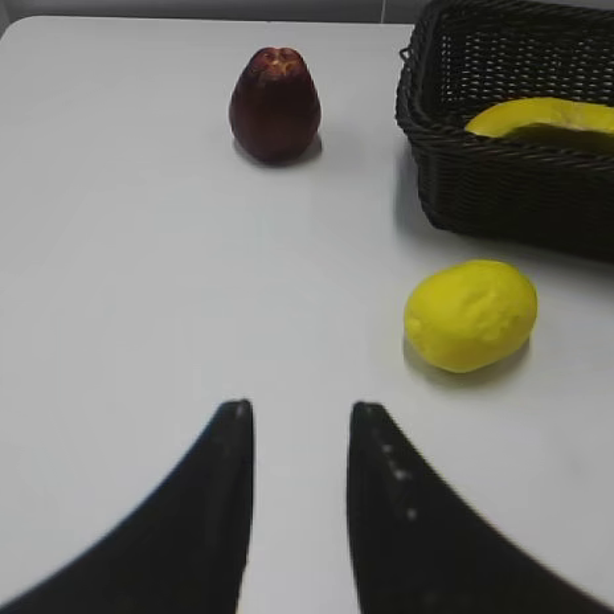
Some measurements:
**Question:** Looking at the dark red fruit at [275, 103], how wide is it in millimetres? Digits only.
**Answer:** 67

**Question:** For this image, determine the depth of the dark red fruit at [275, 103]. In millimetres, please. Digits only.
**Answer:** 466

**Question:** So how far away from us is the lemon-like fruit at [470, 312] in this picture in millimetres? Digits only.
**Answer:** 344

